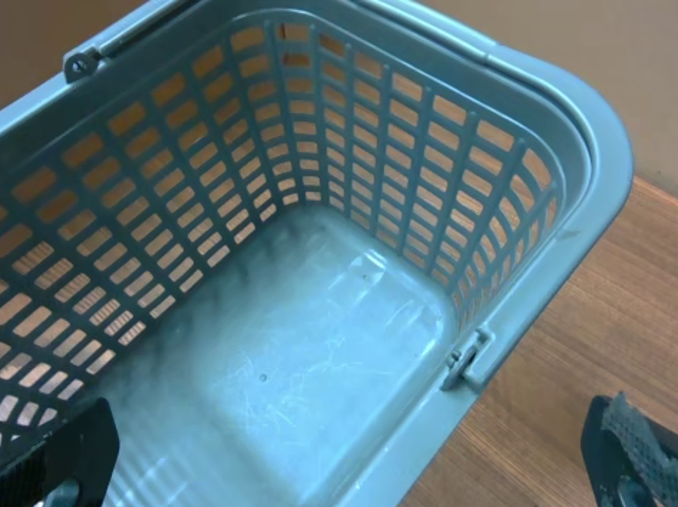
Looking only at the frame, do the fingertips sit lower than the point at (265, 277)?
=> Yes.
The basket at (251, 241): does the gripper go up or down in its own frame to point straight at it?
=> The gripper should go down.
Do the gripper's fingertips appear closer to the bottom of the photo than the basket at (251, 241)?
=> Yes.
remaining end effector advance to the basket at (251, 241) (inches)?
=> Still 15.0 inches.
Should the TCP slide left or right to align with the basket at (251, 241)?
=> From what I can see, left.
